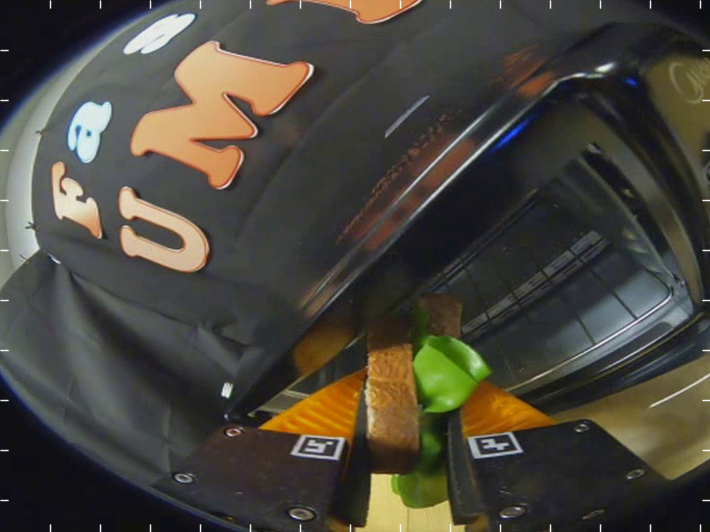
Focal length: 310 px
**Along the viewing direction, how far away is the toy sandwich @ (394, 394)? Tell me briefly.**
Depth: 3.7 inches.

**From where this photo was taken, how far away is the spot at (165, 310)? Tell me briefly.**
40.0 inches, roughly.

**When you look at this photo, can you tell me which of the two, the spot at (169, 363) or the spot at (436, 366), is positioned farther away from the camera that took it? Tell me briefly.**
The spot at (169, 363) is further away.

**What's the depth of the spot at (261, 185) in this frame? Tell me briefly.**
Around 24.6 inches.

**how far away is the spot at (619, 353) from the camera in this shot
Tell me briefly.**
That's 4.3 inches.

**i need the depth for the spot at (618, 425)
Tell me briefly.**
The spot at (618, 425) sits about 3.8 inches away.

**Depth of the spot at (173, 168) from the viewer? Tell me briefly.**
It's 23.1 inches away.

